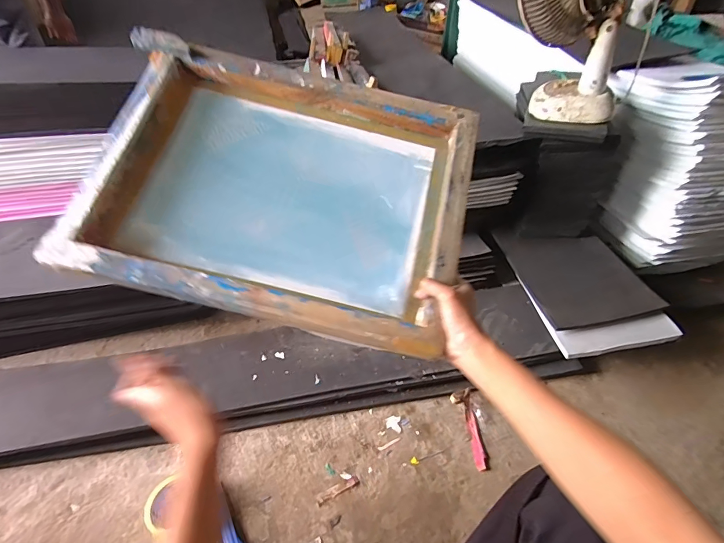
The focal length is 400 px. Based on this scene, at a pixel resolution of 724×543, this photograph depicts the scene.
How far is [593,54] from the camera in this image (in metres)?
0.767

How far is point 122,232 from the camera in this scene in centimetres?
48.7

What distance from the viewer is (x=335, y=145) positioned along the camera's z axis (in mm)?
561

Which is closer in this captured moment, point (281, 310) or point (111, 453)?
point (281, 310)

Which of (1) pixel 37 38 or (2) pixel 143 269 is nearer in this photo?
(2) pixel 143 269

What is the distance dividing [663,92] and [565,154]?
0.277 m

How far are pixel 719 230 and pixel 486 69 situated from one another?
114.2cm

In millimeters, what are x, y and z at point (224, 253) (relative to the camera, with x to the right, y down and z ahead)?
(-172, -22, 498)

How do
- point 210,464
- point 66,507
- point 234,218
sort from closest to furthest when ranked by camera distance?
1. point 210,464
2. point 234,218
3. point 66,507

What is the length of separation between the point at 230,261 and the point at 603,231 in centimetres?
106.4

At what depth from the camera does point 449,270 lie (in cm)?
47.1

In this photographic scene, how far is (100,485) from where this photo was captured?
745 millimetres

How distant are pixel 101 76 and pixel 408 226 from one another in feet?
4.442

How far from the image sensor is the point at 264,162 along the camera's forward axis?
1.768ft

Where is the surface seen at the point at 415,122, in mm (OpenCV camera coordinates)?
(76, -212, 564)

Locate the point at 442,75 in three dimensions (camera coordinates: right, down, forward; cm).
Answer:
(23.8, -57.6, 117.1)

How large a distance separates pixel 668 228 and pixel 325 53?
104.4cm

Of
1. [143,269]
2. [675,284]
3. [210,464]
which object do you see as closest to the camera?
[210,464]

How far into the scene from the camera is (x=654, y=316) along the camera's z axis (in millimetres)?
849

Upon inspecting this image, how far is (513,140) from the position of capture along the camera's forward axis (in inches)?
32.72

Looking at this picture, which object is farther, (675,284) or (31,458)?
(675,284)

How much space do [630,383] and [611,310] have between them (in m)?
0.168

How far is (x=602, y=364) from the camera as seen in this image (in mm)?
901
